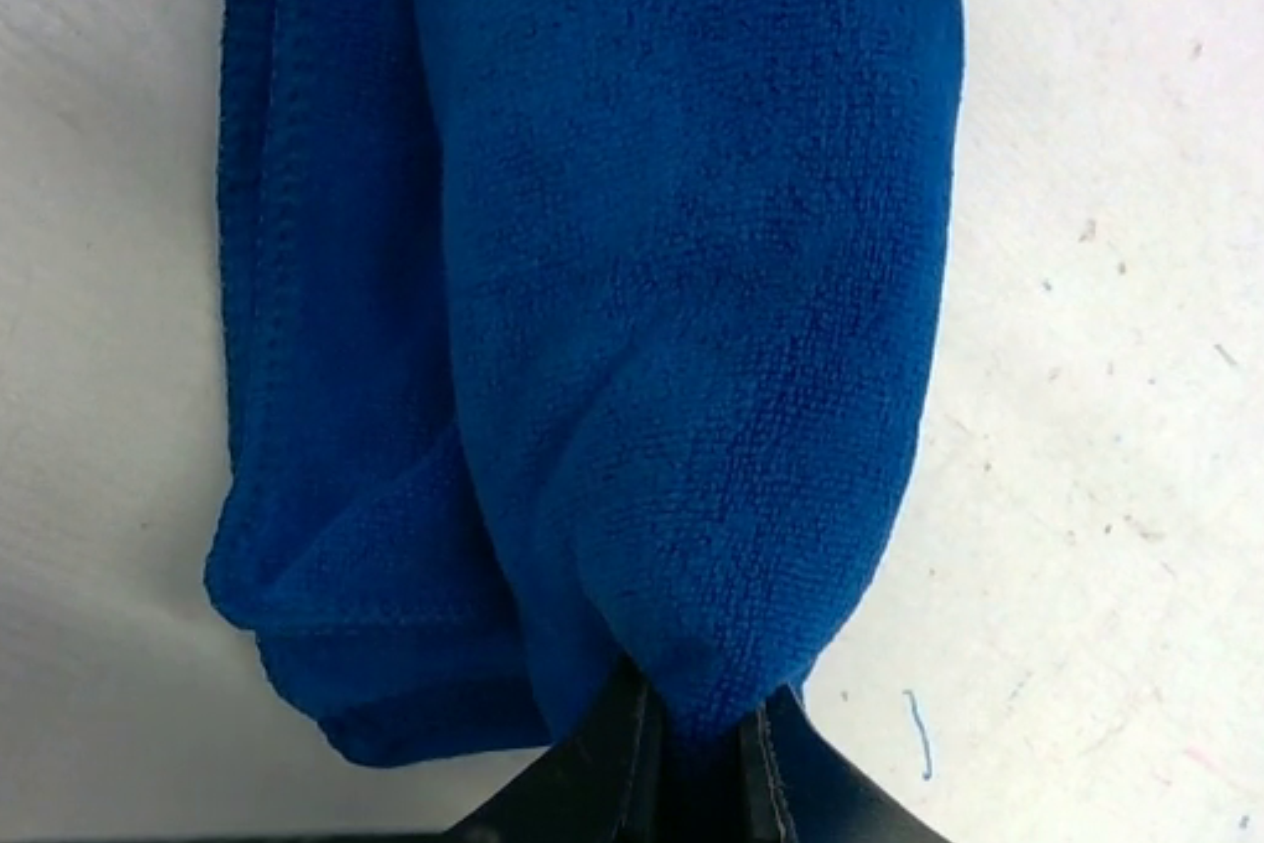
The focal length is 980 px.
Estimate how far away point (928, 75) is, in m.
0.142
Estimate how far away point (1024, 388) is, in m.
0.241
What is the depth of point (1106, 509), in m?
0.258
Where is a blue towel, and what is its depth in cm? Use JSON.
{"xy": [583, 221], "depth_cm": 14.1}
